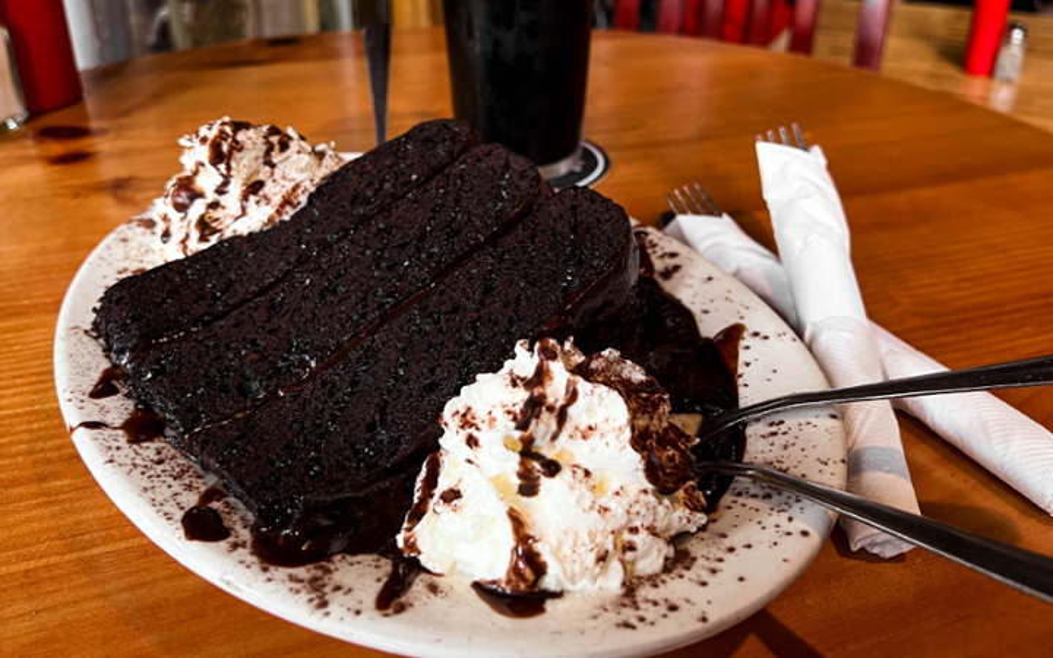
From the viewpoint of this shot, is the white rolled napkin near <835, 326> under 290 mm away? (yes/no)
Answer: No
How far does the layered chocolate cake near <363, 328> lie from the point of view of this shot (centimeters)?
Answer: Around 38.7 cm
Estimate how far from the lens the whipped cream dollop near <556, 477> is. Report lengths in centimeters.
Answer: Around 31.3 cm
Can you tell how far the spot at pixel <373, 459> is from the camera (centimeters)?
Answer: Around 34.7 cm
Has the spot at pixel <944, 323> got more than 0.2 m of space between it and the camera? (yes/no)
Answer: Yes
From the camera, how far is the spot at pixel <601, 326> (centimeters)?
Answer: Around 38.7 cm
